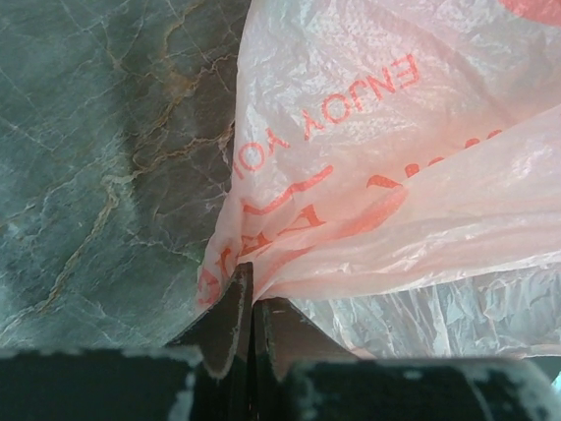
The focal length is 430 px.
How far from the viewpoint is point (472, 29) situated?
8.06 inches

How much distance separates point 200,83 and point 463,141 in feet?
0.40

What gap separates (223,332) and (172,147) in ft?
0.31

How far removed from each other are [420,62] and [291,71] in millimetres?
63

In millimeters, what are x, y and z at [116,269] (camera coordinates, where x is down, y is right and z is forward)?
(21, -60, 152)

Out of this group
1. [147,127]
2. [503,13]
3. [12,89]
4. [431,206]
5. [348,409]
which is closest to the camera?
[348,409]

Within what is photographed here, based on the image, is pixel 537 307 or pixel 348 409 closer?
pixel 348 409

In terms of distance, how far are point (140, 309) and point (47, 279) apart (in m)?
0.03

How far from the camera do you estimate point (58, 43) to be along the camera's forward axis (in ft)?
0.46

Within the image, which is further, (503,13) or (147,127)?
(503,13)

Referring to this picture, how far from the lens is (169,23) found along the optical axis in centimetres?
16.0

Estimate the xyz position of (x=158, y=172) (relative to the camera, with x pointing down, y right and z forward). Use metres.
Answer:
(-0.014, -0.046, 0.160)

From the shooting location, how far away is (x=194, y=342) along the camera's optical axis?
80 mm

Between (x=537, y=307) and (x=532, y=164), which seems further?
(x=537, y=307)

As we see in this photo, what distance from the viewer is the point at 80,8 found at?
0.470 ft

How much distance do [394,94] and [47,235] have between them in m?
0.15

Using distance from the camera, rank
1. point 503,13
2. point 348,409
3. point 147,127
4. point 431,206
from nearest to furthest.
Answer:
point 348,409 → point 147,127 → point 431,206 → point 503,13

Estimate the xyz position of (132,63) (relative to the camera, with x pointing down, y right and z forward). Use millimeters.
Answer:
(-53, -54, 153)

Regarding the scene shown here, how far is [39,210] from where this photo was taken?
13.8cm

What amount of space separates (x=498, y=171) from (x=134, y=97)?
0.16 meters

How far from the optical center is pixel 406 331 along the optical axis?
0.20 metres

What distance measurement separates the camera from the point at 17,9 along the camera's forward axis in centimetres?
13.3

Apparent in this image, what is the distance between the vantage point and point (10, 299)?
0.437 ft
